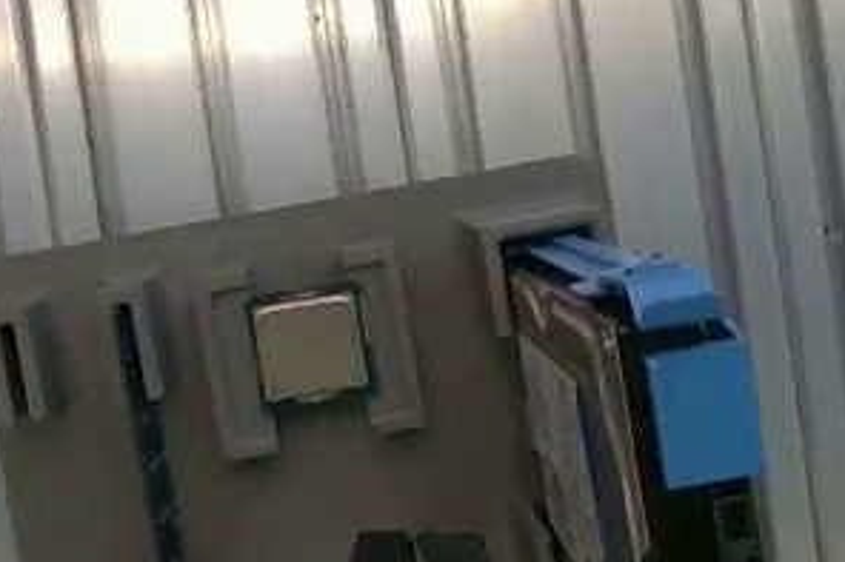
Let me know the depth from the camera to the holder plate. Approximately 36.4 cm.
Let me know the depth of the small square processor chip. Approximately 35.3 cm.
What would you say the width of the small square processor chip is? About 3.2 cm.
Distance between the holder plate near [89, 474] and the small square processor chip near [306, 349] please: I get 8.3 cm.
